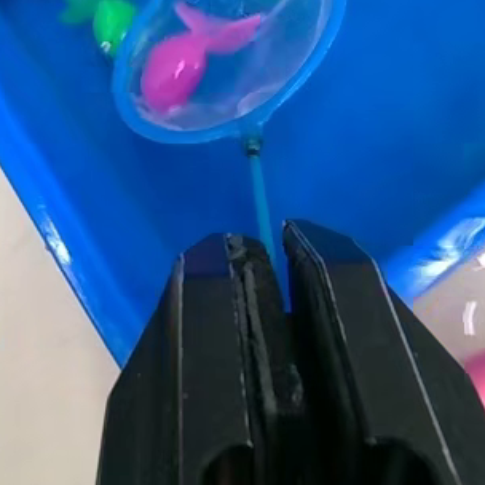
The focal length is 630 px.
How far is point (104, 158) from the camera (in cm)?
20.7
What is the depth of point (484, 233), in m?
0.13
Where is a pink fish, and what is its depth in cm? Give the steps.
Position in the image: (174, 64)
Edges: (167, 111), (216, 17)
Span in the image = sqrt((216 - 167)**2 + (111 - 17)**2) = 106 px
Real span ~ 3.2 cm
Distance = focal length * real span / span in the image = 630 * 3.2 / 106 = 19.0 cm
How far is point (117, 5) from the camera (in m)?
0.21
